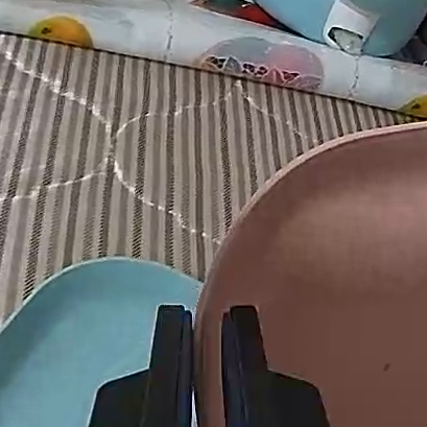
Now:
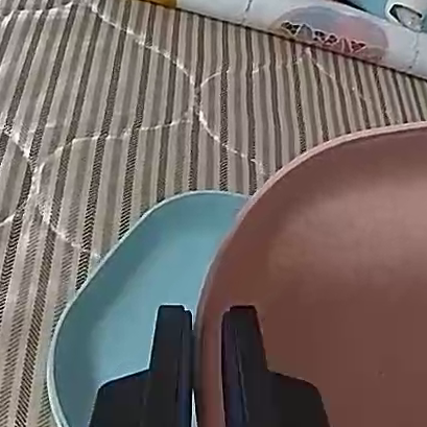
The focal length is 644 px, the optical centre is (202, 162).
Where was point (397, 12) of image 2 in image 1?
[335, 34]
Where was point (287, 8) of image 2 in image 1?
[212, 42]
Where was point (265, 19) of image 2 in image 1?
[188, 55]
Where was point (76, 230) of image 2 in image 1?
out of view
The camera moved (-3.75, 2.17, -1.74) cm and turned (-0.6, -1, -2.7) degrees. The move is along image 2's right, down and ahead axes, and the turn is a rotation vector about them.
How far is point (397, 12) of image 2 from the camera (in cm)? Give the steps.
Same point in image 1: (335, 34)
Lens distortion: too large to triangulate
Depth ≈ 43.2 cm
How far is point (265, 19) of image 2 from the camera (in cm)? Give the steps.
Same point in image 1: (188, 55)
Lens distortion: small
Without the rotation = (188, 55) rotated by (0.6, 1, 2.7) degrees = (204, 48)
Parallax in x = 204 − 265 = -61 px
Pixels from centre = 204 − 202 = 2 px
Depth = (focal length × move right − pixels from centre × move ahead) ÷ parallax = (644 × (-3.75) − 2 × (-1.74)) ÷ (-61) = (-2415 − (-3.48)) ÷ (-61) = -2411.52 ÷ (-61) = 39.5 cm
